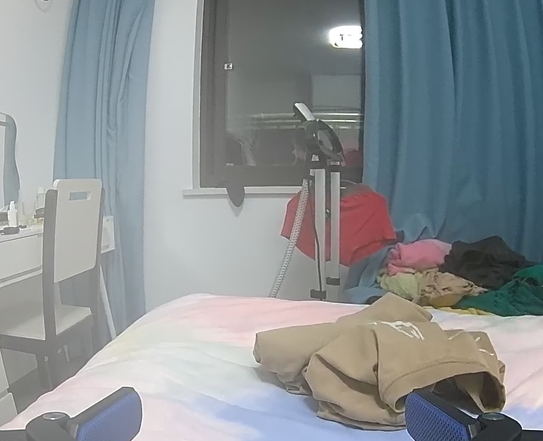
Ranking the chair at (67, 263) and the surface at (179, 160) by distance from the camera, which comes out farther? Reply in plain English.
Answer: From the camera's viewpoint, the farther of the chair at (67, 263) and the surface at (179, 160) is the surface at (179, 160).
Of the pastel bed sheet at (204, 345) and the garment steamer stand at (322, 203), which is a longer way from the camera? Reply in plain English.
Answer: For the pastel bed sheet at (204, 345) versus the garment steamer stand at (322, 203), the deeper object is the garment steamer stand.
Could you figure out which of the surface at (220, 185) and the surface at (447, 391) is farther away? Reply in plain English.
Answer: Looking at the surface at (220, 185) and the surface at (447, 391), the one further back is the surface at (220, 185).
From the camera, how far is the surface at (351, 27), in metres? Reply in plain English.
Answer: The estimated depth of the surface at (351, 27) from the camera is 1.80 m.
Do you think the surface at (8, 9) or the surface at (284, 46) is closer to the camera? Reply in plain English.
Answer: Of the two, the surface at (8, 9) and the surface at (284, 46), the one nearest the camera is the surface at (8, 9).
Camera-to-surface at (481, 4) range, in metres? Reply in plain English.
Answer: Looking through the camera, the surface at (481, 4) is about 1.50 m away.
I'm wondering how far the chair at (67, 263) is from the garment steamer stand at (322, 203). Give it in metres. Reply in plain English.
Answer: In the real scene, the garment steamer stand at (322, 203) and the chair at (67, 263) are separated by 0.88 m, point to point.
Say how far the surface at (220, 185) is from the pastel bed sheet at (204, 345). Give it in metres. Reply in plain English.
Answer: As the crow flies, the surface at (220, 185) to the pastel bed sheet at (204, 345) is 1.38 m.
